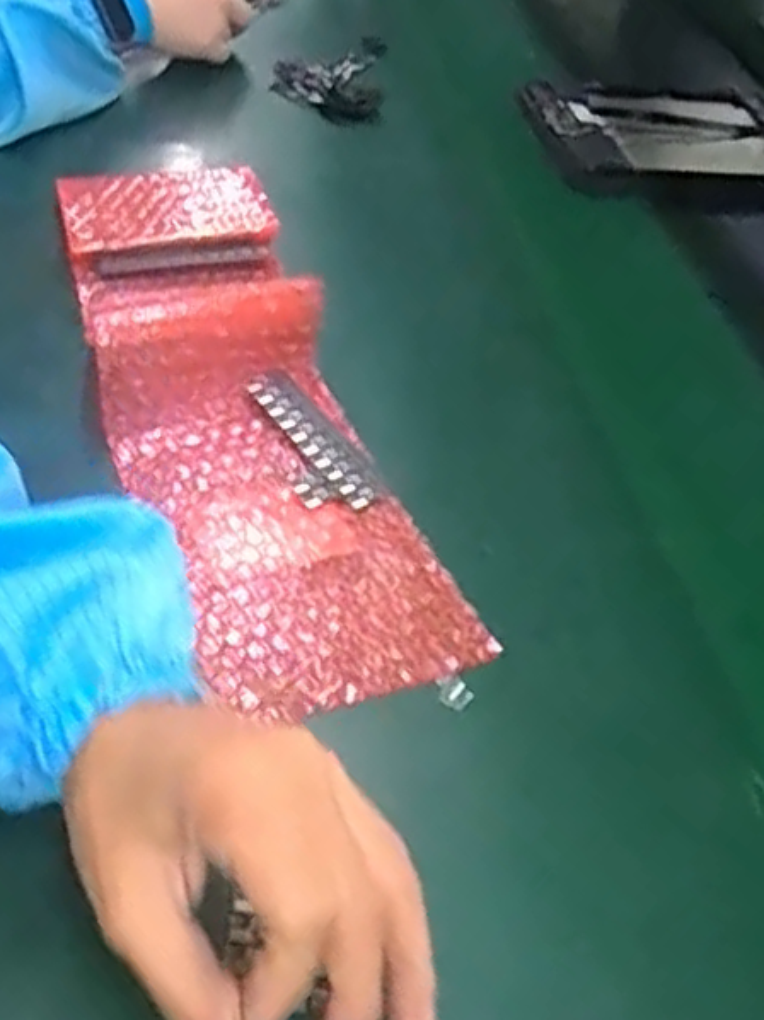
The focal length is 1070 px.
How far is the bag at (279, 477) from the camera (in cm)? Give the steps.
Edge pixels: (110, 175), (371, 699)
True span ≈ 29.8 cm
Span in the image = √((371 − 110)² + (699 − 175)²) = 585 px
Distance from the camera = focal length × true span ÷ span in the image = 1070 × 29.8 ÷ 585 = 54.5 cm
